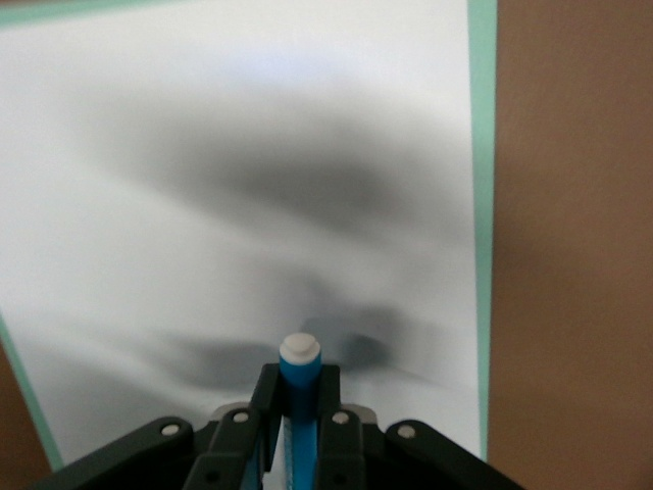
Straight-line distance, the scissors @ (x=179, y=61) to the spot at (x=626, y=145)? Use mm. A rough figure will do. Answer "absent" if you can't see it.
absent
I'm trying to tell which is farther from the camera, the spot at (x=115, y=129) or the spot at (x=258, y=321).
spot at (x=258, y=321)
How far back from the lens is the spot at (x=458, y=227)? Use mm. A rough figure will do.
162
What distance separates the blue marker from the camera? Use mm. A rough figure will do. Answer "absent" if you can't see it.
142
